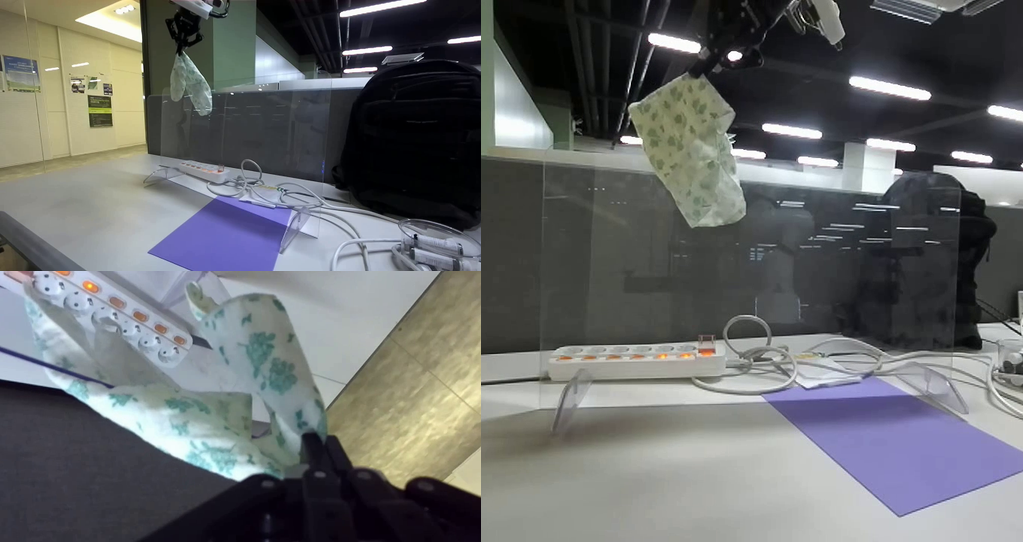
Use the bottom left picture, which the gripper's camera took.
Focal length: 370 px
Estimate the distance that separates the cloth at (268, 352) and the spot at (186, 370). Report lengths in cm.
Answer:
57.8 centimetres
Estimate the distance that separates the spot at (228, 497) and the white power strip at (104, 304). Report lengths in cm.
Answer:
51.7 centimetres
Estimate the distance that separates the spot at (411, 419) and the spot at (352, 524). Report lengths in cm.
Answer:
307.1 centimetres
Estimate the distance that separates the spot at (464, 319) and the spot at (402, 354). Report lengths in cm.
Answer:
46.3 centimetres
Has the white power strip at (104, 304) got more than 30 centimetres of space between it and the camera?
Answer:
yes
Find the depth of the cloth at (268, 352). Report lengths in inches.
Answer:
7.2 inches
